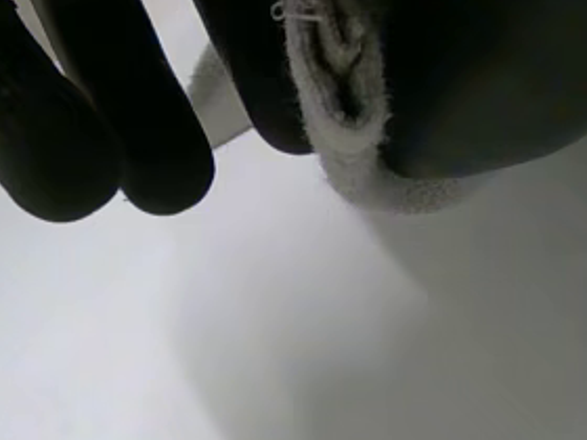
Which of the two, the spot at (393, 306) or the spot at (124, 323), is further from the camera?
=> spot at (124, 323)
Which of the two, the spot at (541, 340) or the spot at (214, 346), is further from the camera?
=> spot at (214, 346)
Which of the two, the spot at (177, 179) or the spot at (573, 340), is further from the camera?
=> spot at (573, 340)
